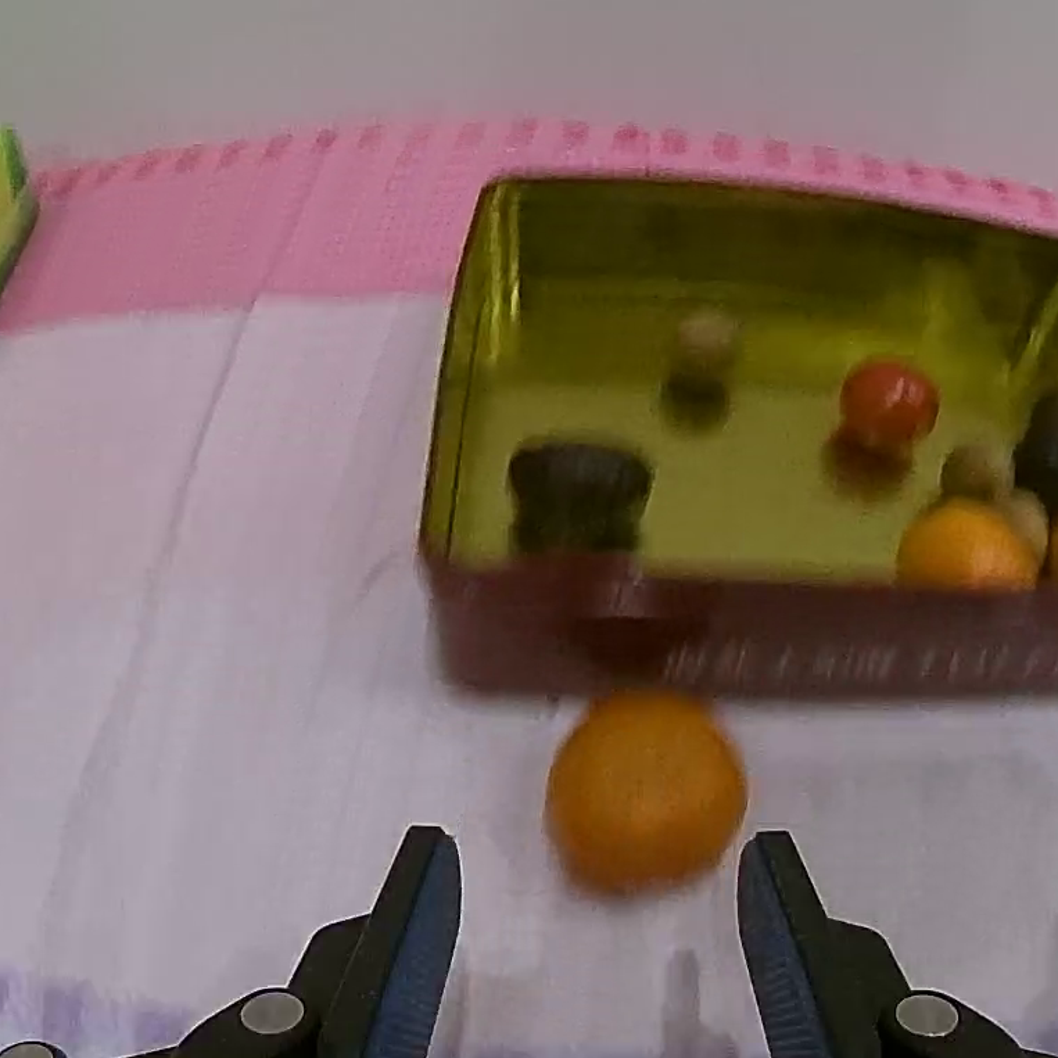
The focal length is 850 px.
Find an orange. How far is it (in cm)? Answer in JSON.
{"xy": [646, 807], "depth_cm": 16.0}
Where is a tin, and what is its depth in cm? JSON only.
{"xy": [813, 648], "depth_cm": 18.3}
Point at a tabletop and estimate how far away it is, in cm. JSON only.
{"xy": [36, 592], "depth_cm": 21.4}
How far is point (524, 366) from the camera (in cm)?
27.3
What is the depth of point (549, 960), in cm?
17.0
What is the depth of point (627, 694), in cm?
18.1
